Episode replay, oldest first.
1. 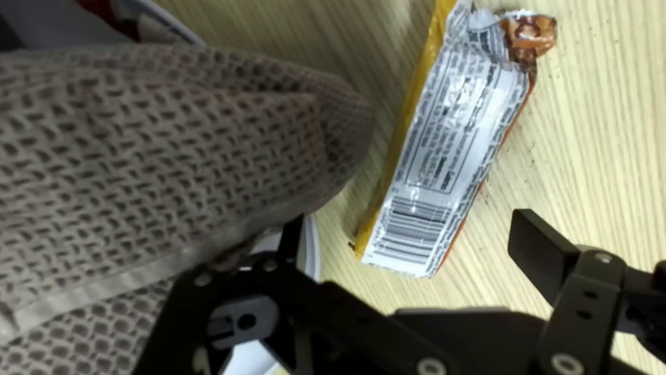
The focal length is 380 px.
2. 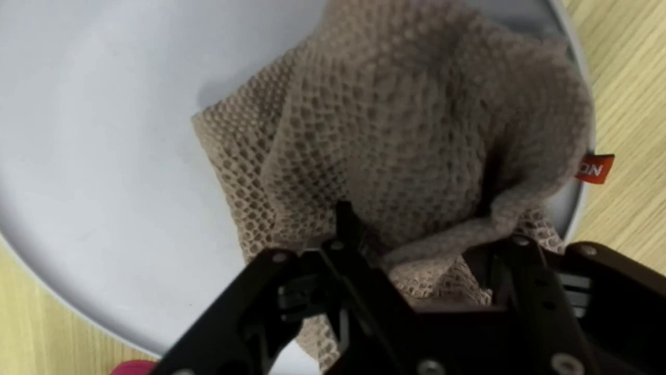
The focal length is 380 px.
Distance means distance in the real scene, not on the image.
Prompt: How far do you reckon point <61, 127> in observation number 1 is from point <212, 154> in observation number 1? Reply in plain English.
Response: That's roughly 0.037 m.

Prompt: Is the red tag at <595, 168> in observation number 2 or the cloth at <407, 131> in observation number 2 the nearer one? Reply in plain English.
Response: The nearer one is the cloth.

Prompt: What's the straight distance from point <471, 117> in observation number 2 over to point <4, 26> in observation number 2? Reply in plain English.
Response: I'd say 0.168 m.

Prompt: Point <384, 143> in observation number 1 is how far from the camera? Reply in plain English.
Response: Point <384, 143> in observation number 1 sits about 0.170 m away.

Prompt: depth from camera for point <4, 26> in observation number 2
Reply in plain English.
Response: 0.136 m from the camera.

